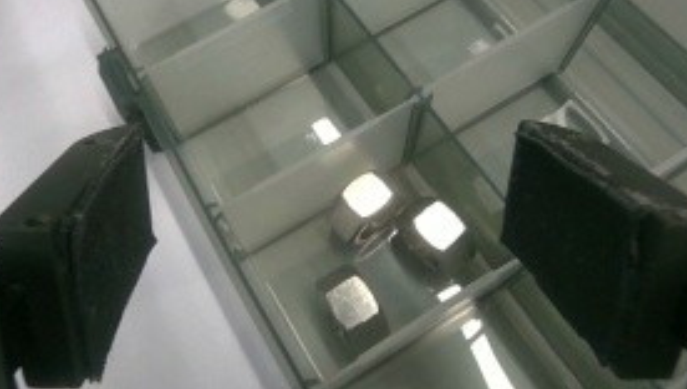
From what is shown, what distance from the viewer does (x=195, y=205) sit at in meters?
0.139

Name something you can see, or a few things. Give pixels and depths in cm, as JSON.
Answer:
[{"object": "box", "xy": [240, 63], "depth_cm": 16.8}]

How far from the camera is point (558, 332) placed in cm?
15.5

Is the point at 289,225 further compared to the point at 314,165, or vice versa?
the point at 289,225

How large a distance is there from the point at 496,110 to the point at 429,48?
0.034m

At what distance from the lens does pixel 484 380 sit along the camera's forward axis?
0.521 ft

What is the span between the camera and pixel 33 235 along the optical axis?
0.063 meters

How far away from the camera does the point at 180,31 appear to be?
0.202 m

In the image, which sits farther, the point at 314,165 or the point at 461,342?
the point at 461,342

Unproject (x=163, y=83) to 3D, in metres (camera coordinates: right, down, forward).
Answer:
(-0.053, -0.033, 0.154)

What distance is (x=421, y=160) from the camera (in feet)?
0.556

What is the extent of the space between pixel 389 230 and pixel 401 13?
0.267 ft

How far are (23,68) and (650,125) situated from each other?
22.7cm

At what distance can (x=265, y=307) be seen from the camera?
4.90 inches

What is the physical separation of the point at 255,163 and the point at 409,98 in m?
0.060

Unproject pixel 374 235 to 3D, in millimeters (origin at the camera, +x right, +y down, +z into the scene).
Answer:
(9, 13, 171)

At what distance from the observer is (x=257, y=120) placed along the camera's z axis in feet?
0.617
